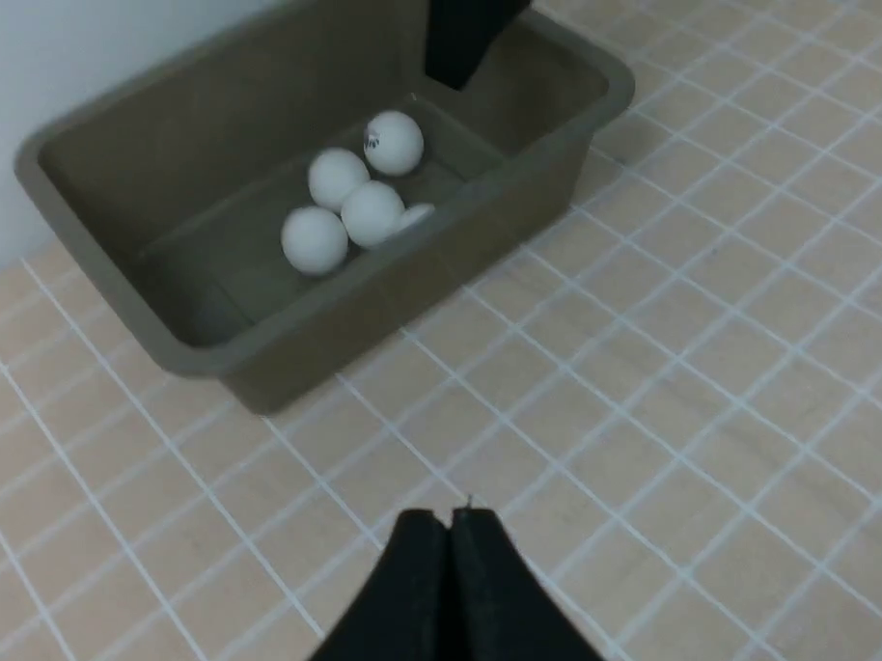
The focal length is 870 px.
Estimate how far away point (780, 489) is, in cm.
42.6
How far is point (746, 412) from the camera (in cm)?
45.4
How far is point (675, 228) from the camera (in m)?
0.540
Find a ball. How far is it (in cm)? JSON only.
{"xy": [393, 133], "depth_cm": 56.5}
